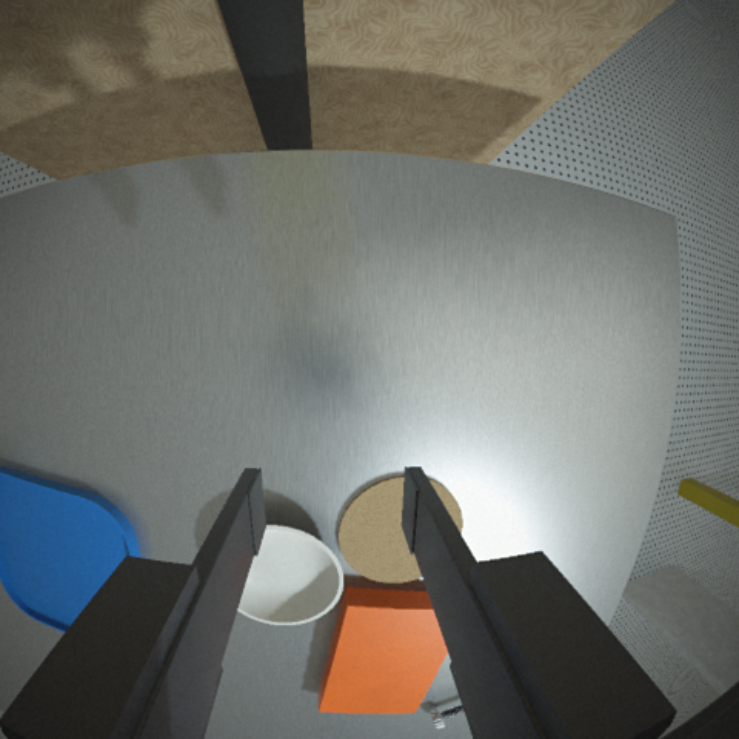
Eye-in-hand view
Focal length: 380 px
the bowl seen at (291, 579) sideways correction:
Left 0.032 m
the tray seen at (51, 542) left/right from fingers:
Left 0.260 m
the box seen at (382, 653) horizontal side vs hand:
Right
the coaster seen at (382, 533) lateral side vs the fingertips:
Right
